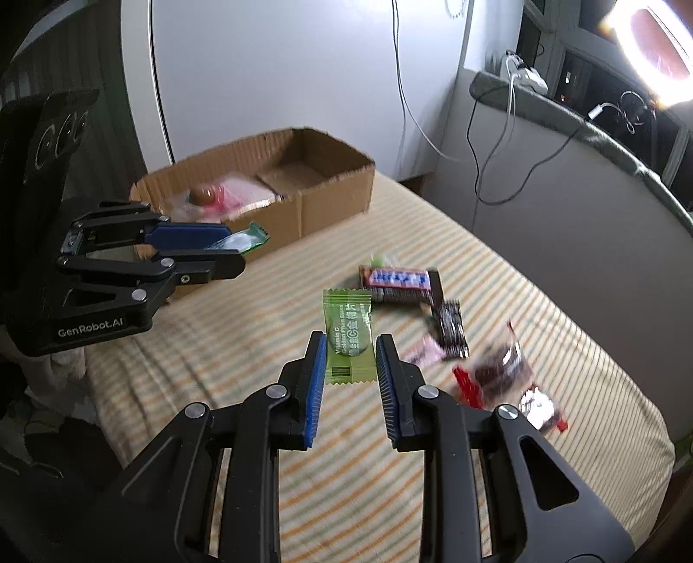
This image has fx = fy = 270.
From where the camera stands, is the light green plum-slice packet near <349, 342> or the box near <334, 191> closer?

light green plum-slice packet

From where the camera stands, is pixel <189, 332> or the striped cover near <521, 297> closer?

pixel <189, 332>

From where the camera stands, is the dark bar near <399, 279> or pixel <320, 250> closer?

dark bar near <399, 279>

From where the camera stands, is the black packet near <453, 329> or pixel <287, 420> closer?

pixel <287, 420>

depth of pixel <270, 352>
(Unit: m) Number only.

0.189

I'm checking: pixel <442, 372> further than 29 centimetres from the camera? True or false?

False

